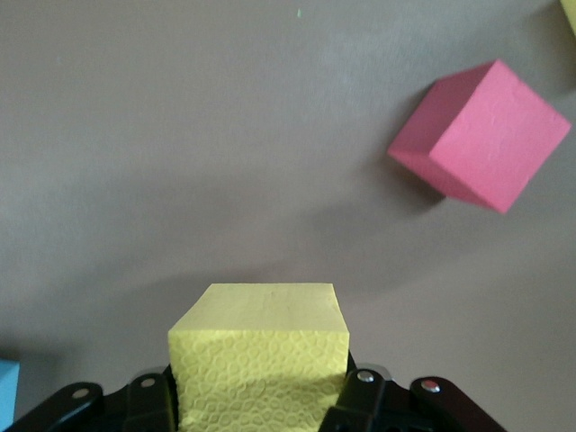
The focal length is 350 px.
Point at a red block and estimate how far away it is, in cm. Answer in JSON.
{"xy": [481, 135], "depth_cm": 18.7}
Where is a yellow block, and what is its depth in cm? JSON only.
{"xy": [261, 355], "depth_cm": 11.3}
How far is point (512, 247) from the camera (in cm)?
26.6
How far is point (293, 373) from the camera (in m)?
0.114
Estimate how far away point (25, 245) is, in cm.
22.6
